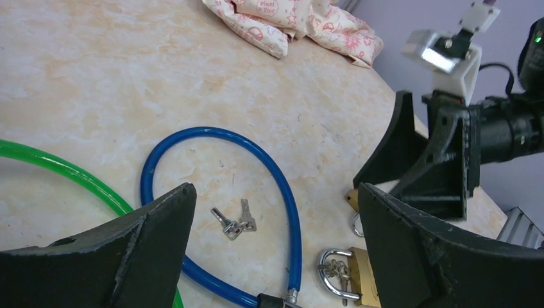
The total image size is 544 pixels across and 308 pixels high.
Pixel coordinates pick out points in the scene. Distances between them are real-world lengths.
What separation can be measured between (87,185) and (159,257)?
181mm

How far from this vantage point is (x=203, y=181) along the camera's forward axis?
316 mm

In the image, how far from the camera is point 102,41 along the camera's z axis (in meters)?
0.372

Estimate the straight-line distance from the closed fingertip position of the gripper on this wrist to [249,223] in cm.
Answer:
17.0

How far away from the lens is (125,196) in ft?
0.872

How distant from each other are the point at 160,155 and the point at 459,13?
2.574ft

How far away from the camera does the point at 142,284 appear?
0.298 ft

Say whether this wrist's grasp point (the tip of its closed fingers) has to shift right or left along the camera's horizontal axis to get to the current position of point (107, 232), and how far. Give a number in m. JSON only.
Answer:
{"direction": "left", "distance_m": 0.051}

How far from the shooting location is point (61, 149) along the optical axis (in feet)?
0.865

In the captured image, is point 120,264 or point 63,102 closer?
point 120,264

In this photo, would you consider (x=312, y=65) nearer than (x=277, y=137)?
No

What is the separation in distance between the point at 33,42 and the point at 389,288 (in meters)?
0.433

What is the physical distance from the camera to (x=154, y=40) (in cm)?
42.4

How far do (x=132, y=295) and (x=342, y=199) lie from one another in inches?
13.84

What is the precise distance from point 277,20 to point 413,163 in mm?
419

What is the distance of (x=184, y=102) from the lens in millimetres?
374

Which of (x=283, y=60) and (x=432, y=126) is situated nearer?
(x=432, y=126)

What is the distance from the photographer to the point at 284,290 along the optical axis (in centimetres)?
28.4

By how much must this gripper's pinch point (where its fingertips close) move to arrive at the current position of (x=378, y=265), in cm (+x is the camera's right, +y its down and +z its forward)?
(4.3, 2.8, -3.2)

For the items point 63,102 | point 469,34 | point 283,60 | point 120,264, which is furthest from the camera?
point 283,60

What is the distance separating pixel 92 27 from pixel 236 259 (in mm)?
365

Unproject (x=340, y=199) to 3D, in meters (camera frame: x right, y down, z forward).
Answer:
(0.093, 0.066, 0.403)

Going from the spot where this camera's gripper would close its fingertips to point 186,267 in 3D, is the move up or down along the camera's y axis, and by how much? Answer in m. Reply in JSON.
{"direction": "down", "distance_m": 0.081}

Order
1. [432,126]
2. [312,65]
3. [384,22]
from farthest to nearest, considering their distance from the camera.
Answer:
[384,22] → [312,65] → [432,126]

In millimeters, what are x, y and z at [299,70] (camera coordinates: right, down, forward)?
(49, -174, 579)

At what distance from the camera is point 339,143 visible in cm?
48.6

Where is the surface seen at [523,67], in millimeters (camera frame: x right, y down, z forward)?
(213, -74, 236)
